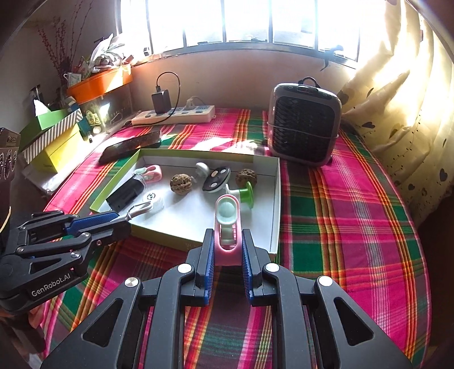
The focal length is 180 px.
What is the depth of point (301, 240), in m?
0.185
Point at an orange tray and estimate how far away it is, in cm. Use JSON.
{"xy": [103, 82], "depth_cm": 37.4}
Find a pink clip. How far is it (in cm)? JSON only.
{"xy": [227, 222], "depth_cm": 11.2}
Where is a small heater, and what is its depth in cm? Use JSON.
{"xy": [305, 114], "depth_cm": 22.2}
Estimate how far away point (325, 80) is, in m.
0.375
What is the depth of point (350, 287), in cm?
13.4
